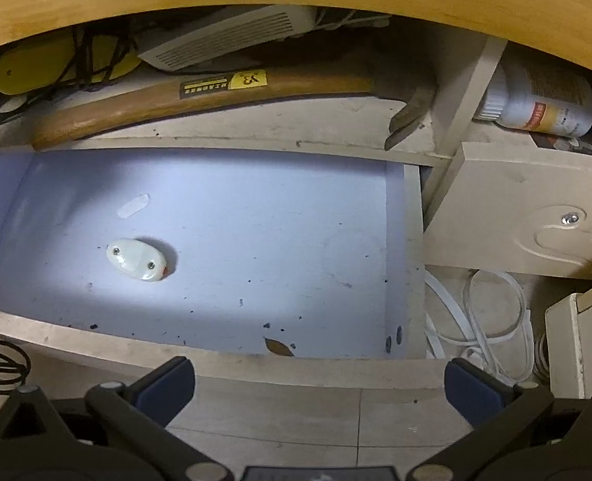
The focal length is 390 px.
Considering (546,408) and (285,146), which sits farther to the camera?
(285,146)

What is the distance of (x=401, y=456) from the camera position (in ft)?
1.051

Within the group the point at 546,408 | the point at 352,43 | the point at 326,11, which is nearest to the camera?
the point at 546,408

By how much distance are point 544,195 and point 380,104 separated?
0.139 m

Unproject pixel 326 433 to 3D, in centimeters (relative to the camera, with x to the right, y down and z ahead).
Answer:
(2.7, 18.3, 33.3)

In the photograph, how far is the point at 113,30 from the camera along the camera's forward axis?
26.1 cm

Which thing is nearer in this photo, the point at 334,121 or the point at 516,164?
the point at 516,164

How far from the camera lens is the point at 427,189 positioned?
0.917ft

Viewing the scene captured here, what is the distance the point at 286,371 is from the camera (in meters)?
0.187

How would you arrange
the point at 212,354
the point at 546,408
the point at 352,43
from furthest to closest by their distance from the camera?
the point at 352,43, the point at 212,354, the point at 546,408

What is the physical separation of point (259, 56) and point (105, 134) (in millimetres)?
139

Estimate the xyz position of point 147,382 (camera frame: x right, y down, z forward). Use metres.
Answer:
(-0.042, 0.039, 0.097)

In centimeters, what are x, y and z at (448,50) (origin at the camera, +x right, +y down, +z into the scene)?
(10.1, -13.2, 22.6)

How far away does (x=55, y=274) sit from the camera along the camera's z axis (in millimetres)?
307

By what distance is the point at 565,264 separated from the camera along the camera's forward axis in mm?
313

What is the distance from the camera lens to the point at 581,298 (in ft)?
0.919

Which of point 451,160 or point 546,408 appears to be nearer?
point 546,408

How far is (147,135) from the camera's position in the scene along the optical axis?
0.869 ft

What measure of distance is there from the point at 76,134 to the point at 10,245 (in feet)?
0.539

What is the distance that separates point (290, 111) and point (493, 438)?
253 millimetres

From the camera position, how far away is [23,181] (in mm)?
354

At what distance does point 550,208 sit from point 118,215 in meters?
0.363

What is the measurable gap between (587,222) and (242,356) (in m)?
0.278
